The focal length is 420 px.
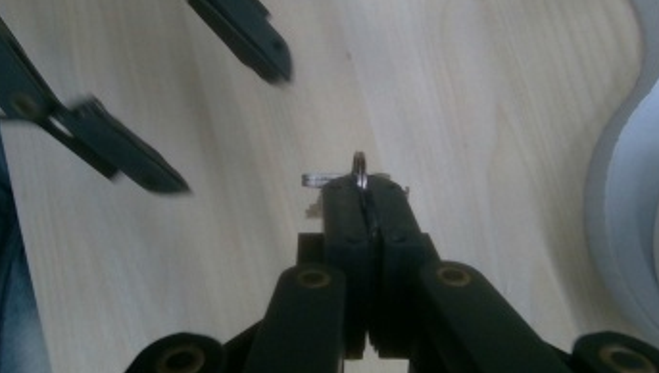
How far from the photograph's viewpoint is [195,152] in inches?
8.57

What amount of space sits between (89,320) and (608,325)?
10.57 inches

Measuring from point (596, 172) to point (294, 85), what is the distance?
0.533ft

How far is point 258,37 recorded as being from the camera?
0.427ft

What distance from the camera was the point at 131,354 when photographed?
8.37 inches

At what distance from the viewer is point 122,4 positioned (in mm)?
220

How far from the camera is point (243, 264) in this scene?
0.216 meters

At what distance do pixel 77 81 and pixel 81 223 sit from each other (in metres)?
0.076

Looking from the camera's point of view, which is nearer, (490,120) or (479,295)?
(479,295)

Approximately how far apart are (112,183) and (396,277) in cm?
18.7

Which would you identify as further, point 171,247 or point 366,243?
point 171,247

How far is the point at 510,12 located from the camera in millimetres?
227

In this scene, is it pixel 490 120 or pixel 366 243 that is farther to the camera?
pixel 490 120

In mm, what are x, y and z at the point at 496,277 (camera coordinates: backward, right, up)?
(-219, 87, -47)

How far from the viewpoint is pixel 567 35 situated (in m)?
0.227

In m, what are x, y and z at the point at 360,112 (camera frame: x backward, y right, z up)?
(-0.221, 0.016, 0.039)

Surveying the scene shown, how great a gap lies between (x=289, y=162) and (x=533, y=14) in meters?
0.155

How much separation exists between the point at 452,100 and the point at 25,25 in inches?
9.16

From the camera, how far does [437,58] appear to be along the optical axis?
22.4 centimetres

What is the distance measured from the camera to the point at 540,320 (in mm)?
219

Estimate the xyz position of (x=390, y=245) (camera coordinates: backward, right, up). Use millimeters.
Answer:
(-80, 12, -11)
